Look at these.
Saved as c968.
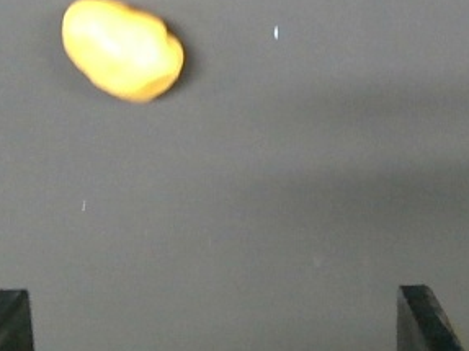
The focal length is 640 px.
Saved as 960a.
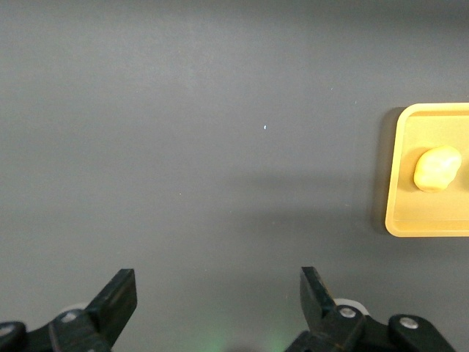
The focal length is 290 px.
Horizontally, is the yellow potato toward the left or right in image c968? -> left
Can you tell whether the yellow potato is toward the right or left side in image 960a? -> right
